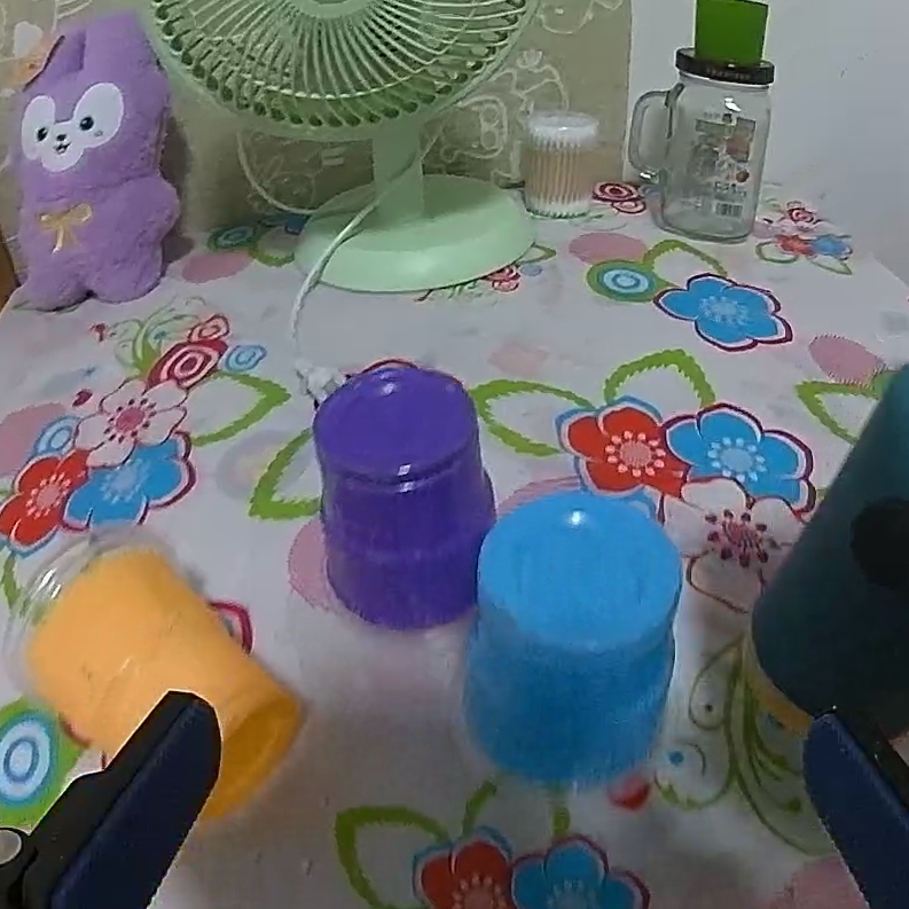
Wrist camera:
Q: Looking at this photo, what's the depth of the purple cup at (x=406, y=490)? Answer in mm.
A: about 210 mm
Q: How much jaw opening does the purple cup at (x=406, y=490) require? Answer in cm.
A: about 5.6 cm
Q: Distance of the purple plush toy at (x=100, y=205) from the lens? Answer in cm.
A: about 40.6 cm
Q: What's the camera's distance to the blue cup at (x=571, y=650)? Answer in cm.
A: about 16.4 cm
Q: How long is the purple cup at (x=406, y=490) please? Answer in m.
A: about 0.091 m
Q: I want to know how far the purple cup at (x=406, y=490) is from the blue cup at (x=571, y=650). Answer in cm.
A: about 7.5 cm
